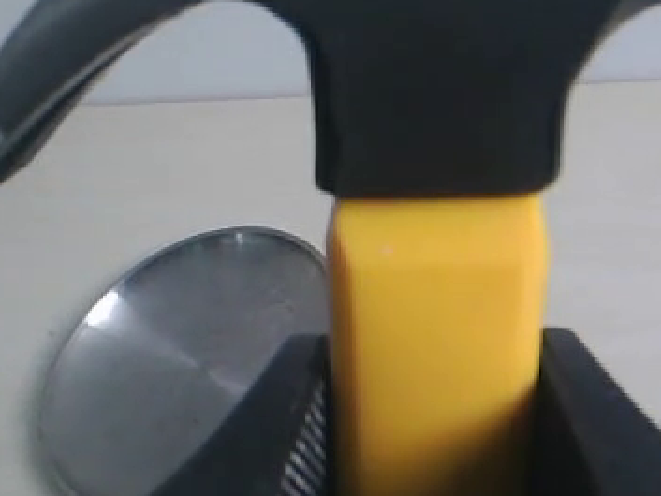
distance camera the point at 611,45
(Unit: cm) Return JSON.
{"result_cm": 62.2}
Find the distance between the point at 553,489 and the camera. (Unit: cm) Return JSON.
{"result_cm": 9.6}
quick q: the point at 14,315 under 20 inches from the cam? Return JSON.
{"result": false}
